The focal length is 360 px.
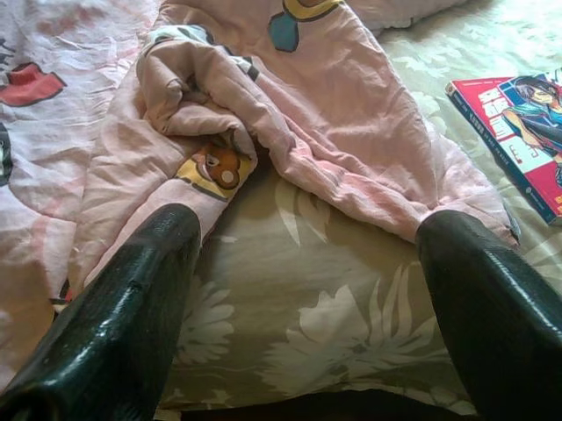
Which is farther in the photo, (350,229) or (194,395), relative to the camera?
(194,395)

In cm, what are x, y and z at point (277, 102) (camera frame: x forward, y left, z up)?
(31.3, 0.2, 9.6)

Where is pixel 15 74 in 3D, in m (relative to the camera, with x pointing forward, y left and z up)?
(0.367, 0.277, 0.143)

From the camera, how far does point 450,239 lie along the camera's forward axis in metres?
0.084

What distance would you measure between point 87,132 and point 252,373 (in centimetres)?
25.8

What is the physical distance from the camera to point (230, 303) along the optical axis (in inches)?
10.32

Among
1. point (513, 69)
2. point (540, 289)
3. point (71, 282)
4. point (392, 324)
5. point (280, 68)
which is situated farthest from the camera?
point (513, 69)

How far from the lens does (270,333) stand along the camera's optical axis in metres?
0.264

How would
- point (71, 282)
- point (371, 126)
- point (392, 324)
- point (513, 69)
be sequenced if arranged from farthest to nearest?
point (513, 69) → point (371, 126) → point (392, 324) → point (71, 282)

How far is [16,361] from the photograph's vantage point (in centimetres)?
25.0

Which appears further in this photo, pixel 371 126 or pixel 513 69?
pixel 513 69

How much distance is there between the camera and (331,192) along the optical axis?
273mm

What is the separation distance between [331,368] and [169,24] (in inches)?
15.41

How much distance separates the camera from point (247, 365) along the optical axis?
286mm

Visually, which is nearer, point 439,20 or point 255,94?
point 255,94

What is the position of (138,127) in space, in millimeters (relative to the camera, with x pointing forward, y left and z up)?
(263, 106, 62)

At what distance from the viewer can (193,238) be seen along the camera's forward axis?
0.094 meters

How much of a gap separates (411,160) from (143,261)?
26.0 centimetres

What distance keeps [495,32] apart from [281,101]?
0.364m

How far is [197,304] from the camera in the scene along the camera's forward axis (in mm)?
262

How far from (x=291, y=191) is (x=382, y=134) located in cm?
9.1

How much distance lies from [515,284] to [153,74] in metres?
0.267

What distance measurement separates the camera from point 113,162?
0.822ft
